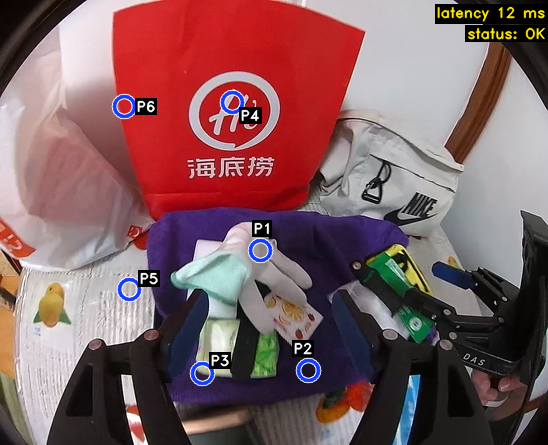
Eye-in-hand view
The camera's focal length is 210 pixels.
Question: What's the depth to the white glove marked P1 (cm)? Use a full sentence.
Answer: In camera coordinates, the white glove marked P1 has a depth of 19.9 centimetres.

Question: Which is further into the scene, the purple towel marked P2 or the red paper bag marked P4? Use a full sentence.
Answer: Of the purple towel marked P2 and the red paper bag marked P4, the camera is farther from the purple towel.

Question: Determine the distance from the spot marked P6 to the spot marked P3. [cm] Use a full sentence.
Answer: The spot marked P6 and the spot marked P3 sit about 25.2 centimetres from each other.

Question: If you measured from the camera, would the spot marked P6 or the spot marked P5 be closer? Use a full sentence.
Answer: Between the spot marked P6 and the spot marked P5, the one more in the foreground is the spot marked P6.

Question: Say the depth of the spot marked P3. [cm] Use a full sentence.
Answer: The spot marked P3 has a depth from the camera of 15.2 centimetres.

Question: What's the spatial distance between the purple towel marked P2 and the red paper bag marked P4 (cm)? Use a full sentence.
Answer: Measured in 3D, the distance from the purple towel marked P2 to the red paper bag marked P4 is 27.3 centimetres.

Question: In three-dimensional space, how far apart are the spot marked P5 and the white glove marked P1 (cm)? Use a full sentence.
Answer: Measured in 3D, the distance from the spot marked P5 to the white glove marked P1 is 16.6 centimetres.

